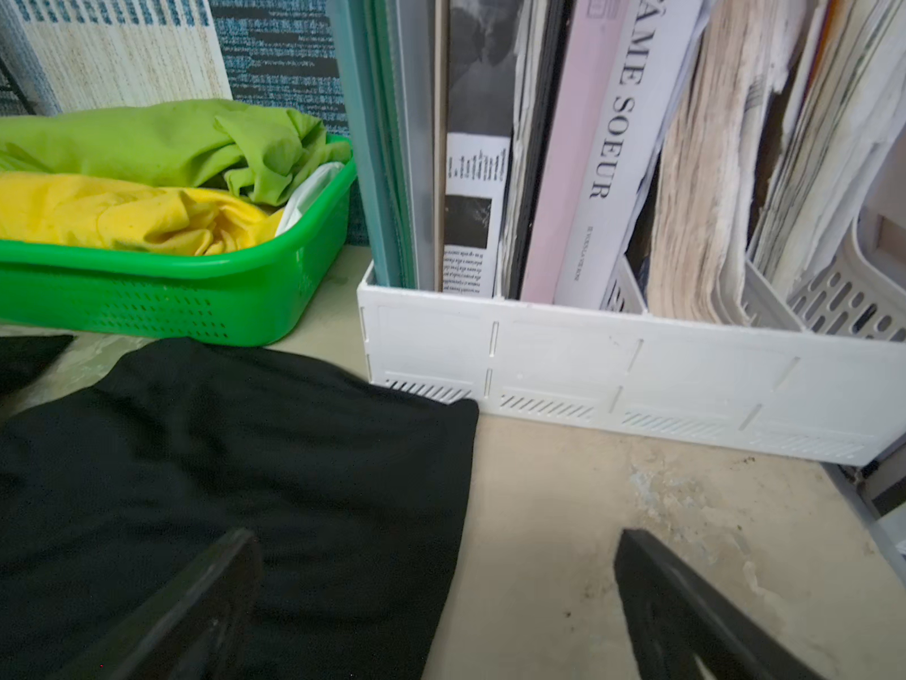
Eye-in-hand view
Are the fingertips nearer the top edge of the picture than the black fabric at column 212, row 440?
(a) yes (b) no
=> b
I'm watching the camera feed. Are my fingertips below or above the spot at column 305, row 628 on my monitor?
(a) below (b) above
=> b
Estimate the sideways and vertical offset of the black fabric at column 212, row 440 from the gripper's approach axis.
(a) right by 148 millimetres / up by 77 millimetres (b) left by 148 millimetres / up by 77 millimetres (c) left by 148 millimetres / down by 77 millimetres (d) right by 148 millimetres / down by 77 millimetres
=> c
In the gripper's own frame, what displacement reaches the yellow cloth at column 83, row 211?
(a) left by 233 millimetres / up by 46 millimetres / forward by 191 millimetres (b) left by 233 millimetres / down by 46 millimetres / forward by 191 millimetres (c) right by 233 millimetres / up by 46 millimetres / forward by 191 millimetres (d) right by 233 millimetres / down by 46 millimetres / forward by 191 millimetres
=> a
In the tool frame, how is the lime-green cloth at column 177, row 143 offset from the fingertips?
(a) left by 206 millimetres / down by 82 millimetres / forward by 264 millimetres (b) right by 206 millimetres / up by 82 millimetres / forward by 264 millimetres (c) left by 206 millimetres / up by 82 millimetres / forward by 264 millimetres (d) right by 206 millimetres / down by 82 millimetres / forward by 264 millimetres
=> c
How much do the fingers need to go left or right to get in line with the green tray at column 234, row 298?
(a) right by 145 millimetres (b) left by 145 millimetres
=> b
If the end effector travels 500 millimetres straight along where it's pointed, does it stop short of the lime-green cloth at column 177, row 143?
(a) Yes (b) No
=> b
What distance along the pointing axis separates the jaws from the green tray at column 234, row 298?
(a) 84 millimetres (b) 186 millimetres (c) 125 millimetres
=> b
